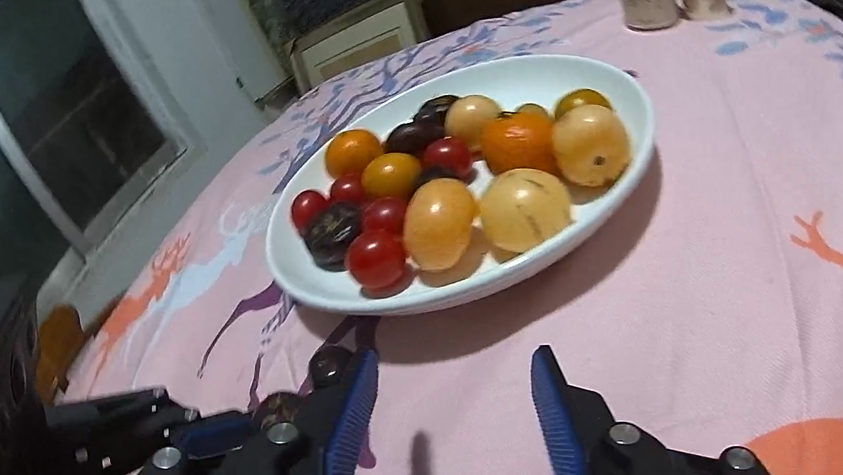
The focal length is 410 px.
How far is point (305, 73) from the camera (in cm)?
149.8
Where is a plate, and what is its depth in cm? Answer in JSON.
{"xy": [543, 78], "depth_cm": 29.4}
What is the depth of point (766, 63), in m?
0.231
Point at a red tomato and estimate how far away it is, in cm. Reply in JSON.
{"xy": [308, 204], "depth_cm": 25.6}
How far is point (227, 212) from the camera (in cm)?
41.3
